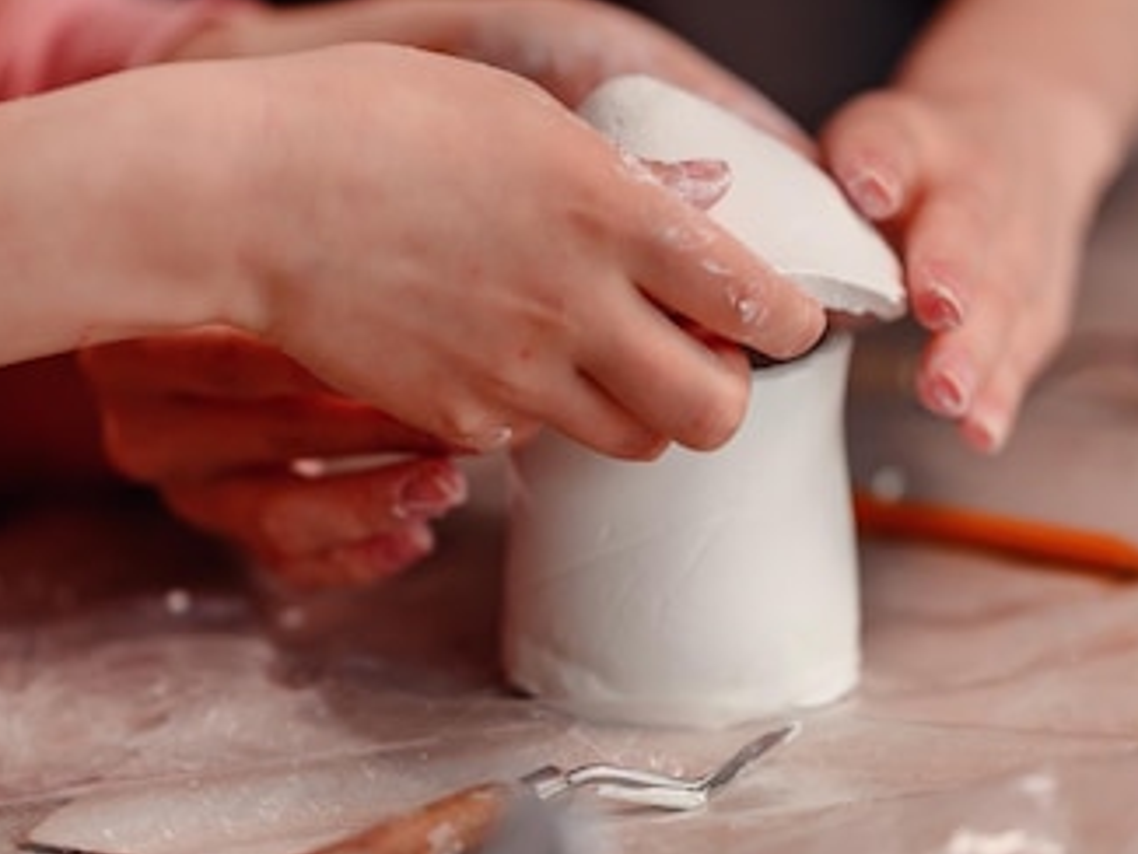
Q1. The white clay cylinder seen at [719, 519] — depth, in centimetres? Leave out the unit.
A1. 84.5

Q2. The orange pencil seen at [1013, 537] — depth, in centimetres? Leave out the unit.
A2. 94.8

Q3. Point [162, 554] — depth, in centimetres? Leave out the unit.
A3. 99.0

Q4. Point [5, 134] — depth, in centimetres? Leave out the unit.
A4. 76.8

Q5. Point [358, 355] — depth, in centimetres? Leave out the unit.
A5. 79.3

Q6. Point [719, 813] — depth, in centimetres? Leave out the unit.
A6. 79.9

